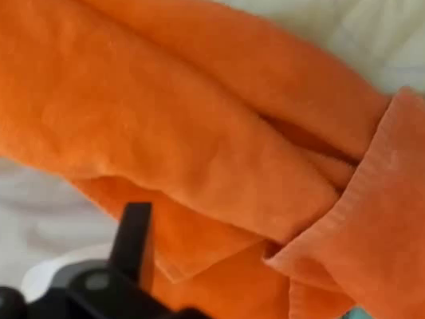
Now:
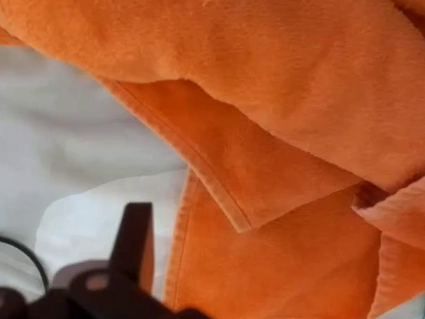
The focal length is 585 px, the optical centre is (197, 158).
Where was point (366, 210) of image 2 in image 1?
[270, 260]
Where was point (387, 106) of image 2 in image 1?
[263, 185]
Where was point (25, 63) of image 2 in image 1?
[7, 166]
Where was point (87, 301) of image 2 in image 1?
on the gripper
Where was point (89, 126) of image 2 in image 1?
[56, 209]
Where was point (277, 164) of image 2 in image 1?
[197, 230]
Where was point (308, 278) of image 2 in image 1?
[233, 317]
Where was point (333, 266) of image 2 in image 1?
[252, 306]
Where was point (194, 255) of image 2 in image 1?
hidden
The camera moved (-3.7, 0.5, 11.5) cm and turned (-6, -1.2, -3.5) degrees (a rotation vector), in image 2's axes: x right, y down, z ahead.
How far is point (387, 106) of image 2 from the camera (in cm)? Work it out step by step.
In image 1: (263, 185)
Lens distortion: small
Without the rotation = (263, 185) rotated by (6, 1.2, 3.5) degrees = (276, 128)
Parallax in x = 276 − 387 = -111 px
Pixels from centre = 276 − 197 = 79 px
Depth = (focal length × move right − pixels from centre × move ahead) ÷ parallax = (585 × (-3.7) − 79 × 11.5) ÷ (-111) = (-2164.5 − 908.5) ÷ (-111) = -3073 ÷ (-111) = 27.7 cm
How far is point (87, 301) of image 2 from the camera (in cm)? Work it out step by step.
In image 1: it moves with the camera, so can't triangulate
Estimated depth ≈ 10.9 cm
